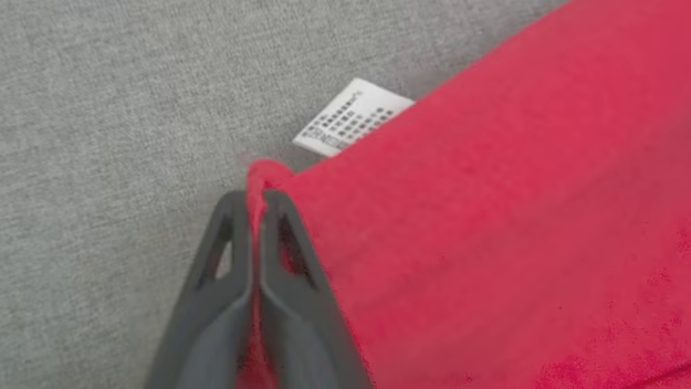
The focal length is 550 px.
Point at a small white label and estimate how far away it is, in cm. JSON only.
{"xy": [348, 117], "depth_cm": 17.3}
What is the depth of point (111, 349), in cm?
15.0
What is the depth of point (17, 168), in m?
0.162
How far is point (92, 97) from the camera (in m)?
0.170
